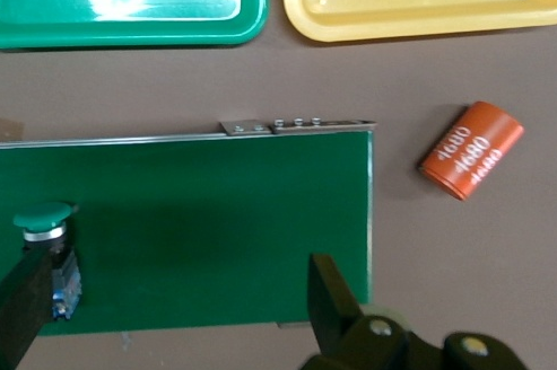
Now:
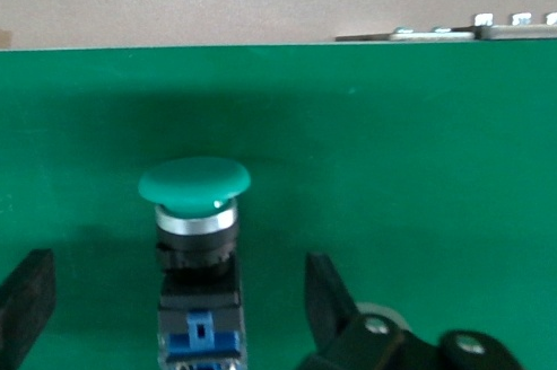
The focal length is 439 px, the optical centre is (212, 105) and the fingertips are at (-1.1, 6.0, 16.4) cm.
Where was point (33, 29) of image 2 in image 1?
[38, 121]
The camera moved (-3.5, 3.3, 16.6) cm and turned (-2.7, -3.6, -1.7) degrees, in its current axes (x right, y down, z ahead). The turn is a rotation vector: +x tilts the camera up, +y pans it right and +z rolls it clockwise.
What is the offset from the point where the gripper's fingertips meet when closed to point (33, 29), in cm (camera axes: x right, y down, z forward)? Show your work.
Match in image 1: (38, 121)
Lens distortion: small
Corrected for the turn = (38, 121) rotated by (2.7, 3.6, 1.7) degrees = (69, 96)
Shift in y = 96 − 29 = 67 px
Pixels from centre = 96 − 105 = -9 px
Depth = (focal length × move down − pixels from centre × move ahead) ÷ shift = (439 × 3.3 − (-9) × 16.6) ÷ 67 = (1448.7 − (-149.4)) ÷ 67 = 1598.1 ÷ 67 = 23.9 cm
Right of the camera ≈ -9.9 cm
Down from the camera ≈ -4.2 cm
From the fingertips = (right, down, depth) − fingertips = (-9.9, -4.2, 23.9) − (-1.1, 6.0, 16.4) = (-8.8, -10.2, 7.5) cm
If I closed now, would that point be between the fingertips? no
